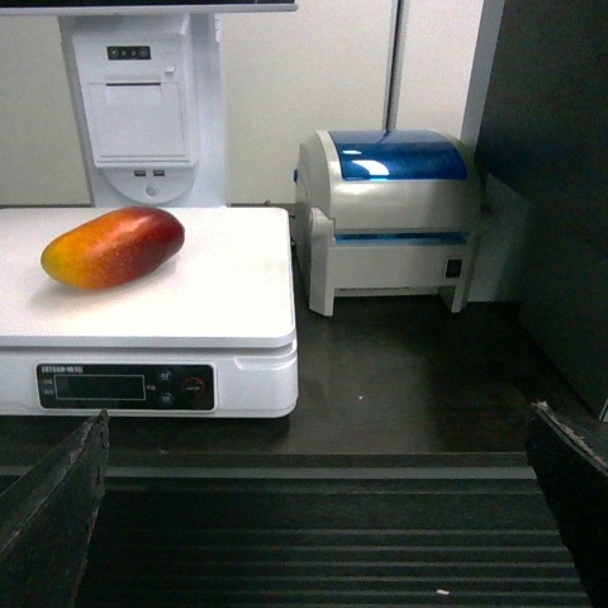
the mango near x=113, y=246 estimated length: 0.113 metres
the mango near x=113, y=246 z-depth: 0.402 metres
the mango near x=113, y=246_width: 0.056 metres
